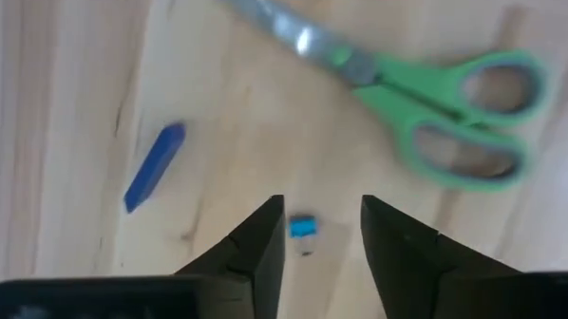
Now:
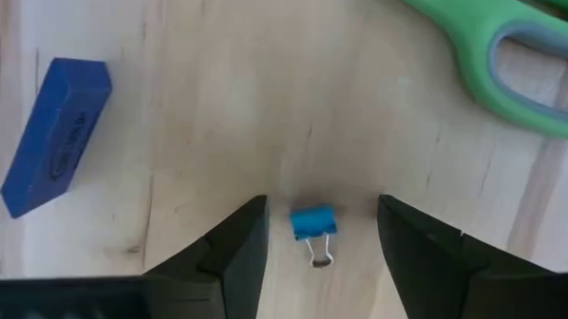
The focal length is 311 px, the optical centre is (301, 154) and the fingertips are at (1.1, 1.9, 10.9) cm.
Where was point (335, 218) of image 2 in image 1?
[316, 225]
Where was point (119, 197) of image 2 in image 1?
[182, 204]
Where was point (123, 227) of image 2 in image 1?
[181, 223]
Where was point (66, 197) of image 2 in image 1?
[153, 201]
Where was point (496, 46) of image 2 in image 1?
[414, 133]
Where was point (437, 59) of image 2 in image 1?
[380, 137]
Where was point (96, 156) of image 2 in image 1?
[172, 178]
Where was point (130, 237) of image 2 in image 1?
[185, 230]
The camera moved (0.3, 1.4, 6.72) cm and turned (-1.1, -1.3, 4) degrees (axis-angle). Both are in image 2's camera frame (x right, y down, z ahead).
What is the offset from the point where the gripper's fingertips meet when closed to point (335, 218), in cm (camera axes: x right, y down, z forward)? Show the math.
Same point in image 1: (316, 225)
Lens distortion: small
With the camera's turn undone = (316, 225) rotated by (1.1, 1.3, -4) degrees = (328, 217)
Shift in x = 328 − 335 = -7 px, too small to triangulate
Depth by eye ≈ 11.0 cm
Right of the camera = (x − centre x) × depth / focal length = (335 − 301) × 11.0 / 311 = 1.2 cm
Down from the camera = (y − centre y) × depth / focal length = (218 − 154) × 11.0 / 311 = 2.3 cm
From the fingertips = (right, down, depth) − fingertips = (1.2, 2.3, 11.0) − (1.1, 1.9, 10.9) = (0.1, 0.4, 0.1) cm
Is that point where the fingertips would close? yes
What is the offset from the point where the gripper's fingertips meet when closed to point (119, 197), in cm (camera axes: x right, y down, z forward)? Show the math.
Same point in image 1: (182, 204)
Lens distortion: small
With the camera's turn undone = (182, 204) rotated by (1.1, 1.3, -4) degrees = (194, 205)
Shift in x = 194 − 119 = 75 px
Pixels from centre = 194 − 301 = -107 px
Depth = (focal length × move right − pixels from centre × move ahead) / shift = (311 × 0.3 − (-107) × 6.72) / 75 = (93.3 − (-719.04)) / 75 = 812.34 / 75 = 10.8 cm
Right of the camera = (x − centre x) × depth / focal length = (119 − 301) × 10.8 / 311 = -6.3 cm
Down from the camera = (y − centre y) × depth / focal length = (197 − 154) × 10.8 / 311 = 1.5 cm
From the fingertips = (right, down, depth) − fingertips = (-6.3, 1.5, 10.8) − (1.1, 1.9, 10.9) = (-7.4, -0.4, -0.1) cm
Is that point where the fingertips would close? no
